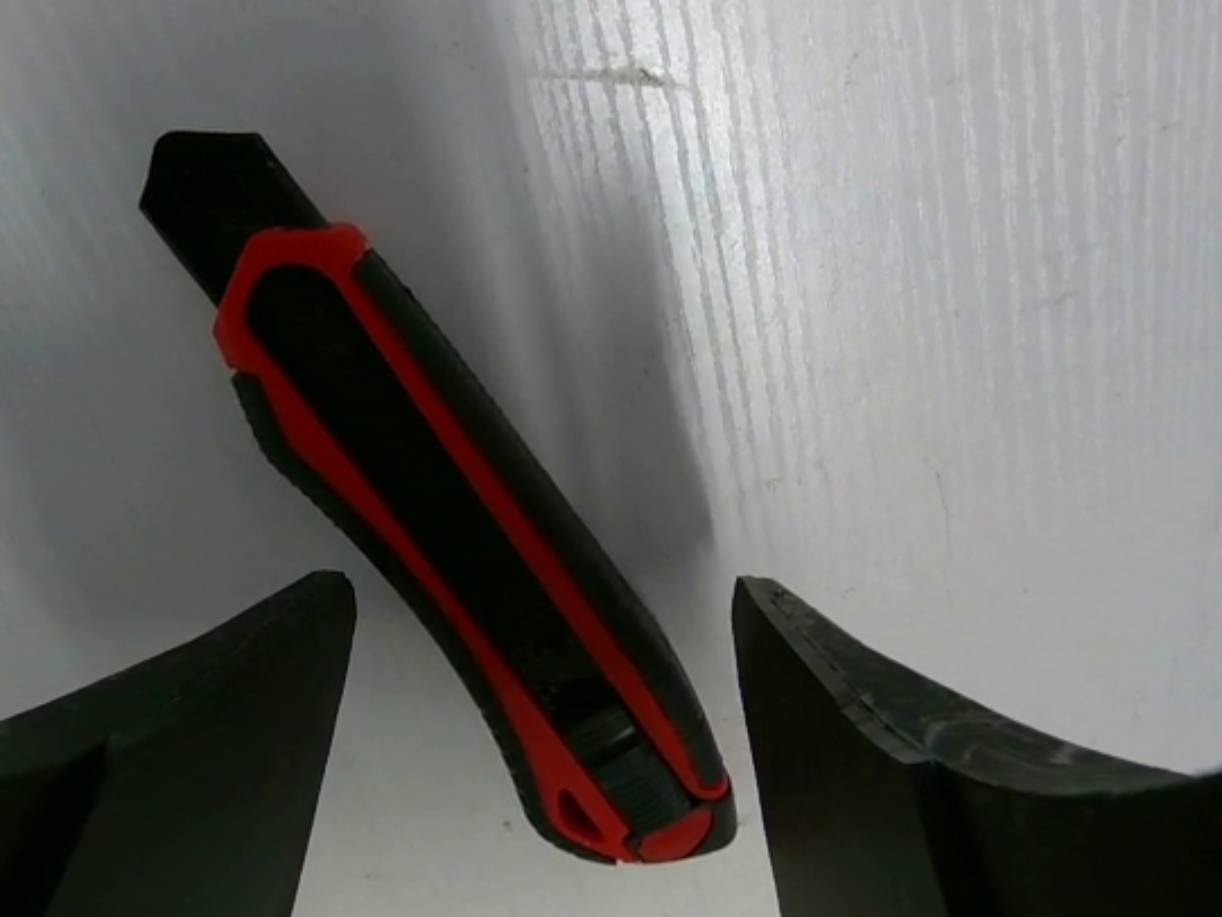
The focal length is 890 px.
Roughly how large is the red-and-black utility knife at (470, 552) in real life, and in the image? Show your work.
Physical size ≈ 15.1 cm
Edge pixels: (169, 134), (689, 854)
Apparent size = √((689 - 169)² + (854 - 134)²) = 888 px
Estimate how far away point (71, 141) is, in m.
0.130
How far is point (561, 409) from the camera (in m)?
0.155
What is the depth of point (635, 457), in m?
0.160
